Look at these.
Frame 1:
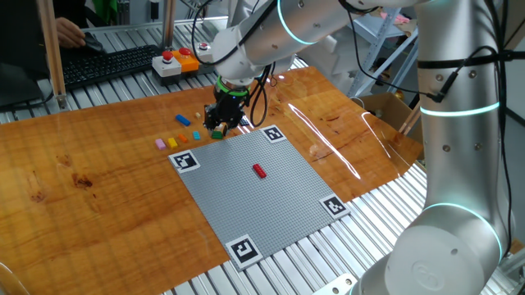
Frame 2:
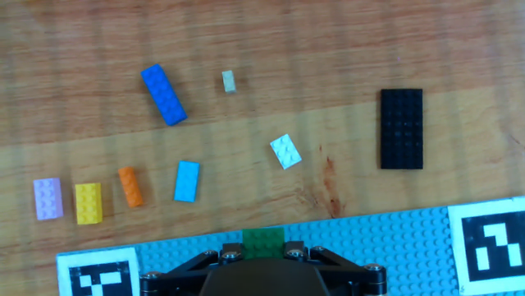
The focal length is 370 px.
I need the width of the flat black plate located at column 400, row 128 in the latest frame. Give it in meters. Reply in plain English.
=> 0.031 m wide.
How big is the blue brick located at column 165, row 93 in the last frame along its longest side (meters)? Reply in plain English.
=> Around 0.048 m long.
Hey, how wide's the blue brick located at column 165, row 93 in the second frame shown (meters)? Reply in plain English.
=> Something like 0.016 m.
